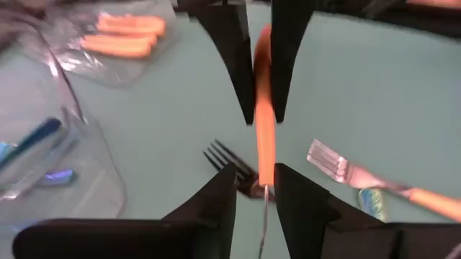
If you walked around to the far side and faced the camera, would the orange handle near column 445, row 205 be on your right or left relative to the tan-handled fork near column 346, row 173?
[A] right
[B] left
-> [B]
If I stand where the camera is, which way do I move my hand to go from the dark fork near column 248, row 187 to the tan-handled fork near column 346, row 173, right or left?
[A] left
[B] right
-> [B]
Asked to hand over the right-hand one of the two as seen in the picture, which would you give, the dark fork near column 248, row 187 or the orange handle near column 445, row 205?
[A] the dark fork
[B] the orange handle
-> [B]
